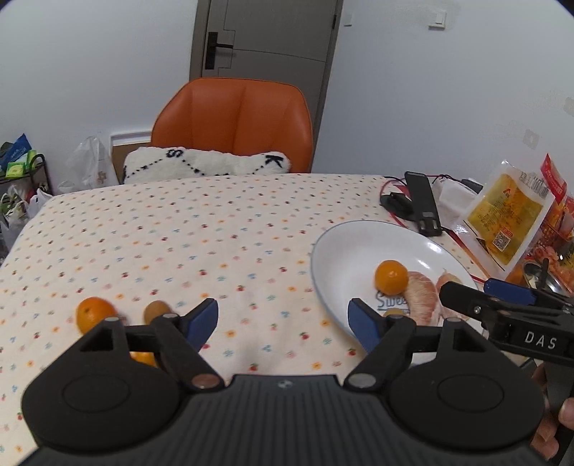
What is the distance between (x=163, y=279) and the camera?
254 millimetres

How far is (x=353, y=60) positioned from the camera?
1259 mm

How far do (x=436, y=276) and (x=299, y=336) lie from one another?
19.3cm

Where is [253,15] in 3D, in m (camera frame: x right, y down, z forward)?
(-0.181, -1.291, 1.129)

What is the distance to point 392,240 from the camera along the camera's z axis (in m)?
0.325

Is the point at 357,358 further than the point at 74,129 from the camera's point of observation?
No

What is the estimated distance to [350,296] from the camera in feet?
0.877

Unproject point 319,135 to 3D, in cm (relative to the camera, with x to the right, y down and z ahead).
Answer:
(23.7, -72.6, 174.9)

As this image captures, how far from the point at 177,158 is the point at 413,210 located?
22.74 inches

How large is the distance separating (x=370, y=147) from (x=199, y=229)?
1.201 metres

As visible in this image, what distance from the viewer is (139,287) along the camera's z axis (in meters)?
0.240

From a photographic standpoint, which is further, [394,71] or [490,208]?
[394,71]

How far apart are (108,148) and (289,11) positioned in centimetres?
136.0

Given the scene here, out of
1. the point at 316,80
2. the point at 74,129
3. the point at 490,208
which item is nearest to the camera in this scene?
the point at 490,208

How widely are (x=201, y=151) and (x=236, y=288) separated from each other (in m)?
0.536

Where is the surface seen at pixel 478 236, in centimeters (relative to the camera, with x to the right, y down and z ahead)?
(34.2, -0.6, 38.3)

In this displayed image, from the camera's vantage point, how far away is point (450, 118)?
0.805 metres

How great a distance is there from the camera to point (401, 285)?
26.0 centimetres

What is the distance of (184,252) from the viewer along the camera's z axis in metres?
0.291

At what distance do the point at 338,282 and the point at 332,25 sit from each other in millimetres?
1756

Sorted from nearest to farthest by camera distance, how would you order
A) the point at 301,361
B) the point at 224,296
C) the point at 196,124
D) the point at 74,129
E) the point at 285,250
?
1. the point at 301,361
2. the point at 224,296
3. the point at 285,250
4. the point at 196,124
5. the point at 74,129

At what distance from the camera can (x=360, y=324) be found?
4.87 inches
